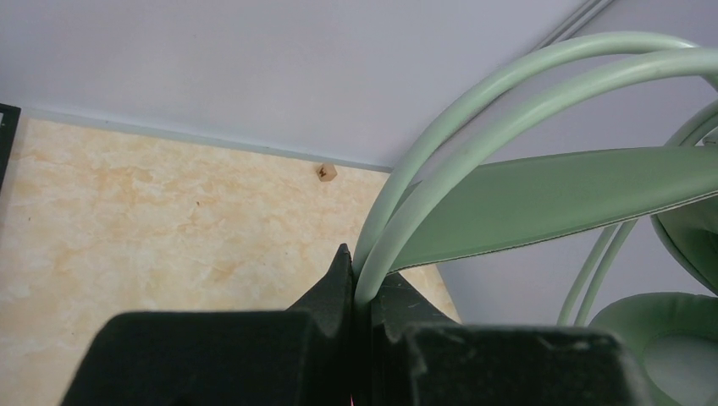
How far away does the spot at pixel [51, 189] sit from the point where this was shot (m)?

0.477 m

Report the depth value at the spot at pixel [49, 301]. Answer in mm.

415 mm

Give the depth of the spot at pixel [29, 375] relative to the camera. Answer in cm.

37.4 cm

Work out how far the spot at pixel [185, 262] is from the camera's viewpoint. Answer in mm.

536 mm

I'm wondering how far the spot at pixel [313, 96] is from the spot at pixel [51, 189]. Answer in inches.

17.2 in

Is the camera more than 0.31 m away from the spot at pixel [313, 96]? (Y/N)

Y

